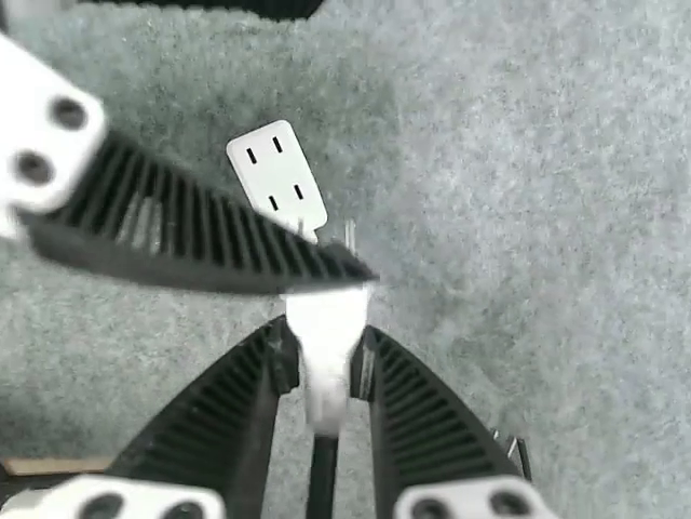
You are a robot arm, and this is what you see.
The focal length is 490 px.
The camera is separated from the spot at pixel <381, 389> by 10.6 centimetres.
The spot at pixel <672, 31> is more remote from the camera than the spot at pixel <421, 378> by 16.1 centimetres.
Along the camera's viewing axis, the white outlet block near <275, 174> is 23.9 centimetres out.
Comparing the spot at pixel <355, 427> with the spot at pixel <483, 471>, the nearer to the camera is the spot at pixel <483, 471>.
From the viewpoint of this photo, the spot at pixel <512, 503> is 7.6 centimetres away.
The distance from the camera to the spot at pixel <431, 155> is 25.5 centimetres.
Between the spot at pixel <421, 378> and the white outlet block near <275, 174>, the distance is 15.5 centimetres.
